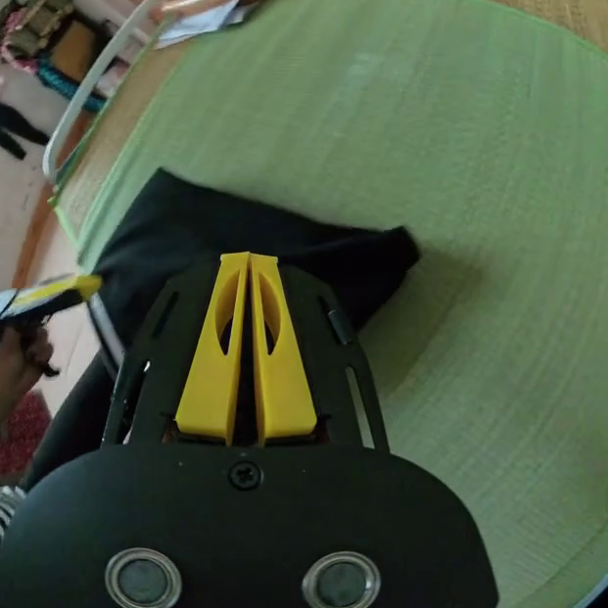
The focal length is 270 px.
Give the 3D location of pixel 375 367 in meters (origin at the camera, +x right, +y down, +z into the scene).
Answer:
(0.058, 0.051, 0.220)

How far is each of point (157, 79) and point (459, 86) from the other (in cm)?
55.0

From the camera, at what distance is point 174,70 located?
362mm

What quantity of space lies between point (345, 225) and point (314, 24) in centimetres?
31.3

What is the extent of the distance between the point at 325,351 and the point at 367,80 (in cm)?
30.0

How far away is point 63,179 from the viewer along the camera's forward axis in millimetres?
470

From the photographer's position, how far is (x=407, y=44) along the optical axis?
0.705 ft

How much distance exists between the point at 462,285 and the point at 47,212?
3.007 meters

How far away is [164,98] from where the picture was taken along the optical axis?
0.360 meters

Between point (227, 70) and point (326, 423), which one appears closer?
point (326, 423)

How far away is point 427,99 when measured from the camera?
0.694ft

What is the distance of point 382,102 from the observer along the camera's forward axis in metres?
0.229

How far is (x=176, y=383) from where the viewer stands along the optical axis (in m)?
0.066

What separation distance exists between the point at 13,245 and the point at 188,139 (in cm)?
288.2

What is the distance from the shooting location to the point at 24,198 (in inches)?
57.76

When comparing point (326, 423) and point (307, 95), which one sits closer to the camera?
point (326, 423)

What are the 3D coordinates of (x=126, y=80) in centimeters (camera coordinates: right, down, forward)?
(-42.1, -55.8, 43.7)

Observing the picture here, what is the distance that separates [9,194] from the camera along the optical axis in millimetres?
1319

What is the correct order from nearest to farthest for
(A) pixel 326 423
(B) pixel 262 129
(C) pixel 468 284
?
(A) pixel 326 423 < (C) pixel 468 284 < (B) pixel 262 129

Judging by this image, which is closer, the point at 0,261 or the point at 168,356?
the point at 168,356

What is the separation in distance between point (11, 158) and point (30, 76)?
2.393 feet

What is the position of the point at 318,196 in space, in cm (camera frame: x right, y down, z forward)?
(1.7, -10.2, 25.1)

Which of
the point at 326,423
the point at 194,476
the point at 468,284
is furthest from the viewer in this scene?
the point at 468,284
